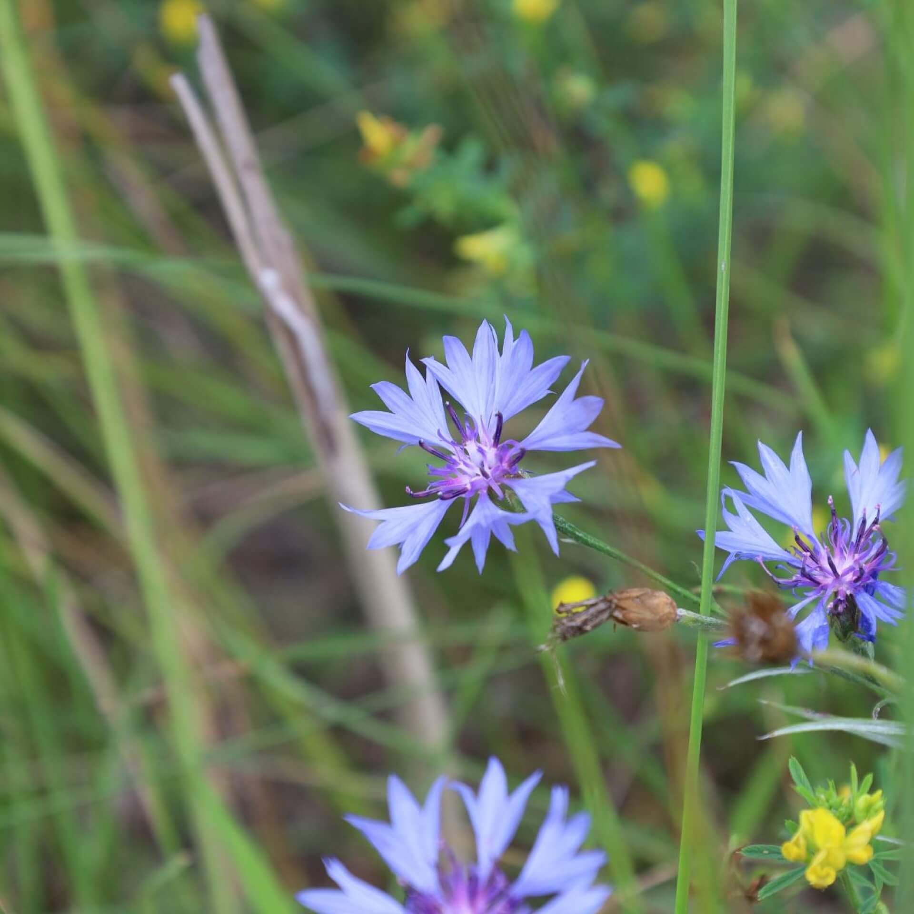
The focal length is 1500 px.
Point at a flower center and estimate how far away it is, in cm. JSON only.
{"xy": [841, 560], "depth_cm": 24.9}
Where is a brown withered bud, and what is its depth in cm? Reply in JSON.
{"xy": [613, 610], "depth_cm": 22.2}
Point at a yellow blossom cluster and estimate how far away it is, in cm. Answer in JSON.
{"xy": [834, 840], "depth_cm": 22.4}
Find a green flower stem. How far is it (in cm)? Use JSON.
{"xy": [620, 557], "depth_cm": 22.8}
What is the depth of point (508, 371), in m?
0.24
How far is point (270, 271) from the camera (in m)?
0.37
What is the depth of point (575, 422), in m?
0.23
